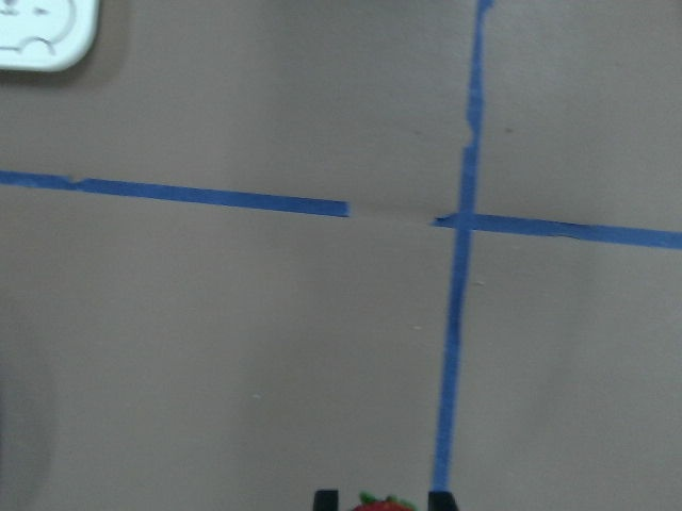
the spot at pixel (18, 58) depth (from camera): 30.3 centimetres
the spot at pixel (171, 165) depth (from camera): 30.0 centimetres
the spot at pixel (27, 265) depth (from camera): 30.8 centimetres
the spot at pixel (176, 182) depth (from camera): 29.9 centimetres
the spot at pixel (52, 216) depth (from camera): 30.8 centimetres
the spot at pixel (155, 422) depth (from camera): 29.8 centimetres
